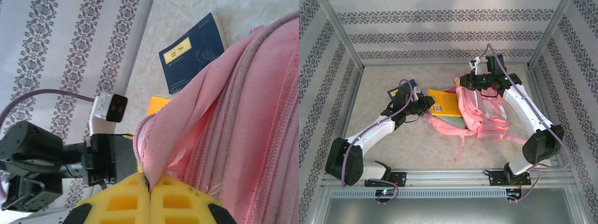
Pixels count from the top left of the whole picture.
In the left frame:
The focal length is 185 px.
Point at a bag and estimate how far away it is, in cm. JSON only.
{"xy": [243, 116], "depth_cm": 9.8}
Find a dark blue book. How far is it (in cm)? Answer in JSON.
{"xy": [194, 53], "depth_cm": 46.2}
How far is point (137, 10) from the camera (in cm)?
74.1
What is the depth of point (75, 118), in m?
0.735
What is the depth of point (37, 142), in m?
0.241
